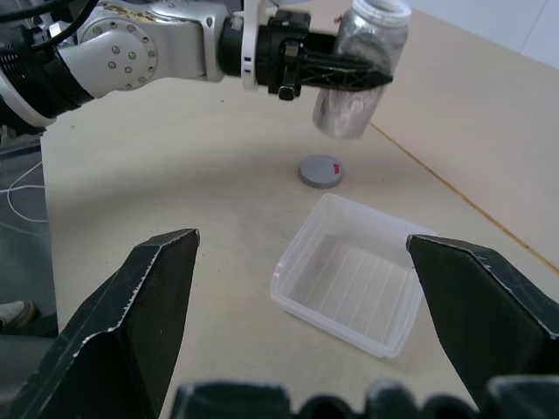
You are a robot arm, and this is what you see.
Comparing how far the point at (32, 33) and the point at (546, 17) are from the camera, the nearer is the point at (32, 33).
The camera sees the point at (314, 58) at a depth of 26.4 centimetres.
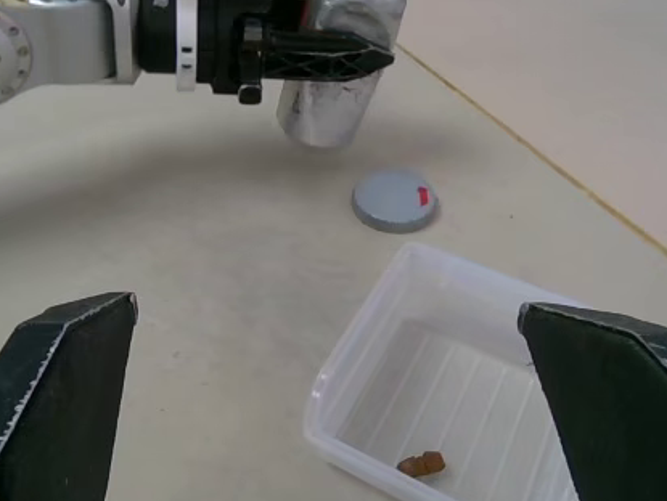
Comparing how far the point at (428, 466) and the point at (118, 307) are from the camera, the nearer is the point at (118, 307).
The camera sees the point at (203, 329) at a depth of 31.4 centimetres.
